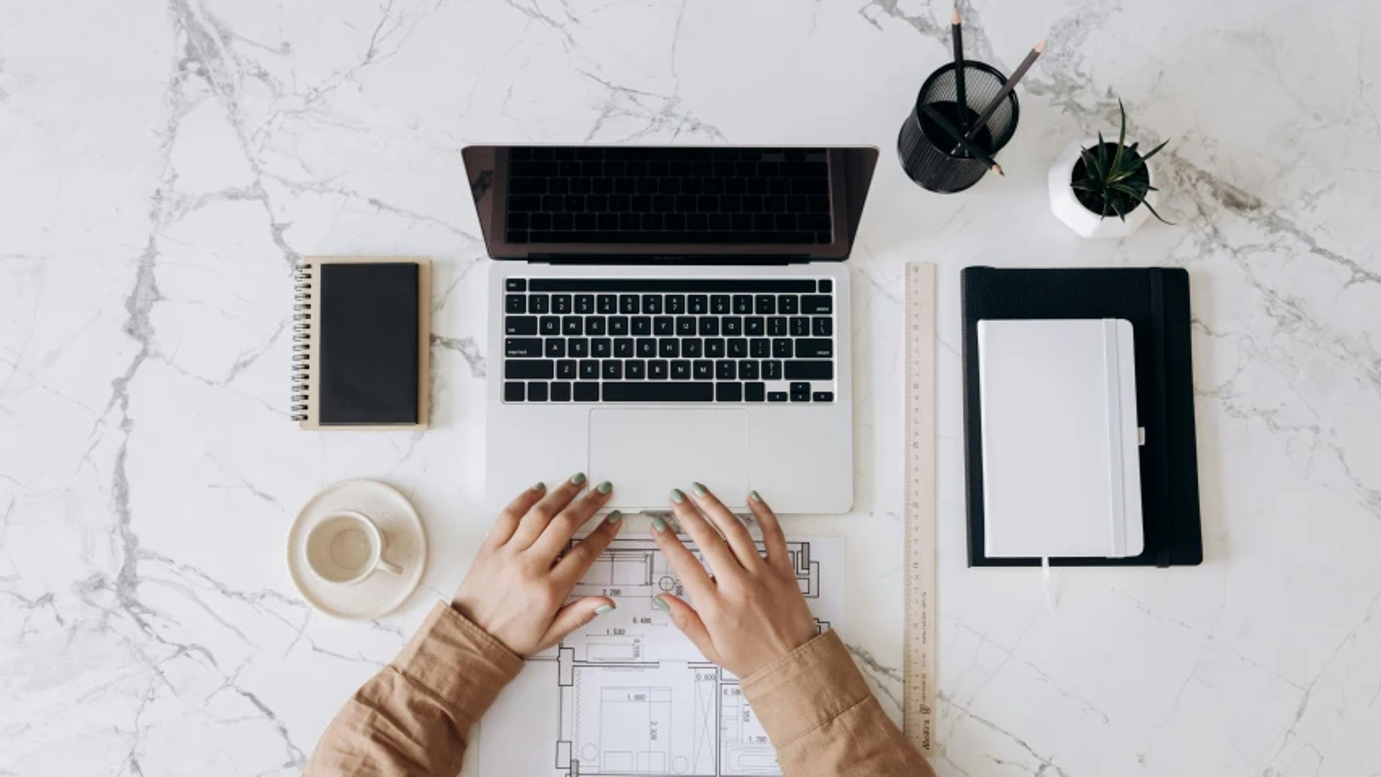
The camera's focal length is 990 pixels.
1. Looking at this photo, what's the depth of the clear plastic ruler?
about 84.4 cm
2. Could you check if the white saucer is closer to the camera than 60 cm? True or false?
false
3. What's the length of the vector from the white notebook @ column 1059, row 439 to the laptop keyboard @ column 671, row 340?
about 33.3 cm
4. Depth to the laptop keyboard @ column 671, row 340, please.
about 82.7 cm
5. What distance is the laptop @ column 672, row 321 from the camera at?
about 82.8 cm
